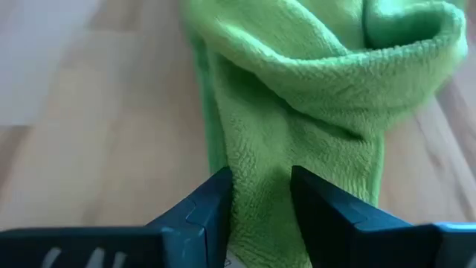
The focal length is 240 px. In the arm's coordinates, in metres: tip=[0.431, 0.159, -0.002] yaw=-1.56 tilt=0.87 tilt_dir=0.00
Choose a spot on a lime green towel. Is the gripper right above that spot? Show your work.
Lime green towel: at (320, 68)
Going straight down, the gripper lands at: (264, 175)
Gap right in the picture ≈ 0.020 m
Gap up in the picture ≈ 0.032 m
Picture right, in the arm's axes = (cos(yaw), sin(yaw)) = (cos(-1.56), sin(-1.56)) = (0.011, -1.000)
Picture up, in the arm's axes = (-sin(yaw), cos(yaw)) = (1.000, 0.011)
Move = gap right * picture right + gap up * picture up = 0.020 * (0.011, -1.000) + 0.032 * (1.000, 0.011) = (0.032, -0.020) m
Target = tip + move = (0.431, 0.159) + (0.032, -0.020) = (0.463, 0.139) m
Length of the move = sqrt(0.032^2 + (-0.020)^2) = 0.038 m
Lined up (within 0.02 m)? 0.038 >= 0.02, so no
